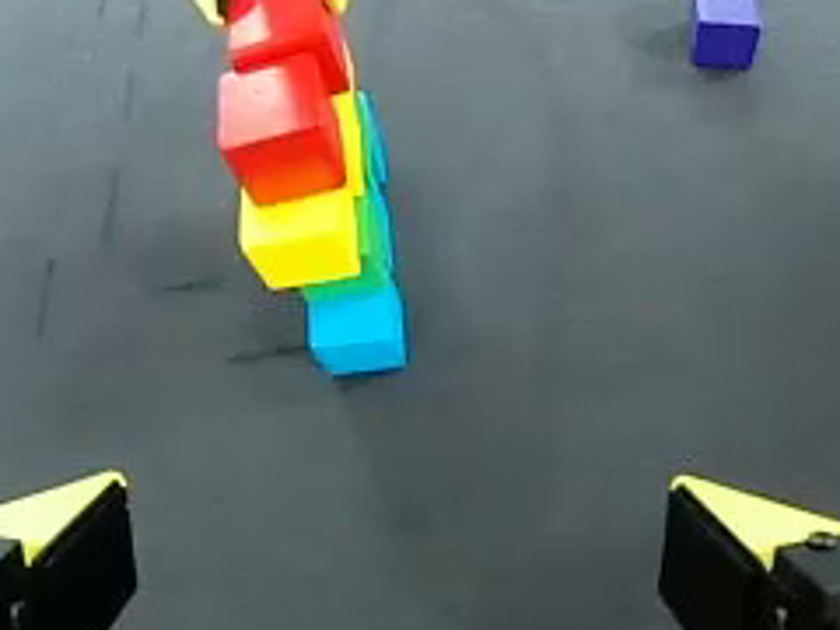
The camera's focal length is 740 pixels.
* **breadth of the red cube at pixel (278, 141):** 33 millimetres
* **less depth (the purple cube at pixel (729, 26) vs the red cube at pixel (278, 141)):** the red cube
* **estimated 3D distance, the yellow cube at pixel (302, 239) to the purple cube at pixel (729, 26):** 222 millimetres
